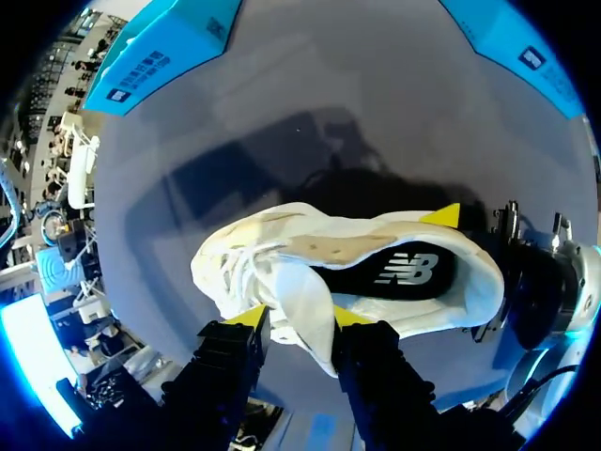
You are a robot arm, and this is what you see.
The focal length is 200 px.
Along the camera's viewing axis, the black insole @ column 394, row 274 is 159 millimetres out.
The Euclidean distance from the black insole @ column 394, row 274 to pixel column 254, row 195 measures 171 millimetres.
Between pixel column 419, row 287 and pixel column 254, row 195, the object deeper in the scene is pixel column 254, row 195.
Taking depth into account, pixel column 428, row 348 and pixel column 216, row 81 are 491 millimetres apart.
